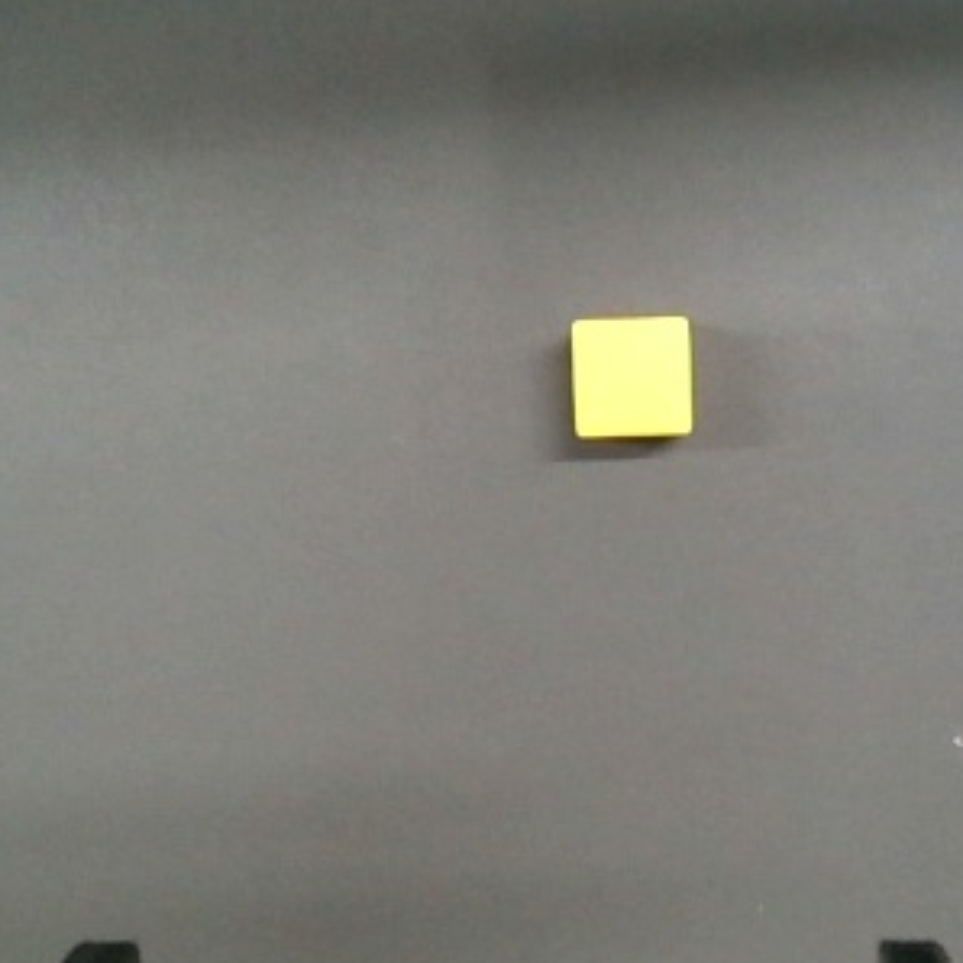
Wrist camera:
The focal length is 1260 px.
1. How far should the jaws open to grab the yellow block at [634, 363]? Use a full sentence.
The width of the yellow block at [634, 363] is 4.9 centimetres.
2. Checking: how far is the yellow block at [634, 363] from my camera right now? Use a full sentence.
The yellow block at [634, 363] is at a depth of 53.1 centimetres.
